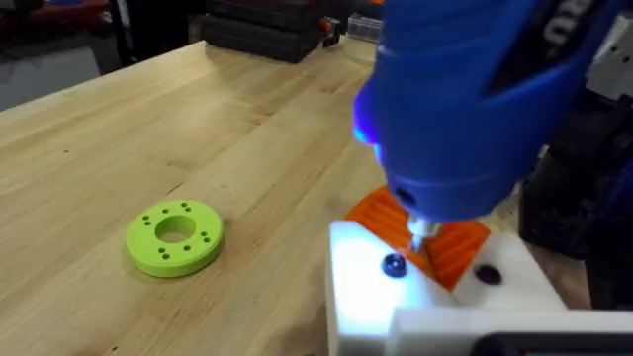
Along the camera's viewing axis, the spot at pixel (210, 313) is 12.0 inches out.
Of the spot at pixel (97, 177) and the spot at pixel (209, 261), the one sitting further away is the spot at pixel (97, 177).
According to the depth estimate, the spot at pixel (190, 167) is 18.2 inches from the camera.
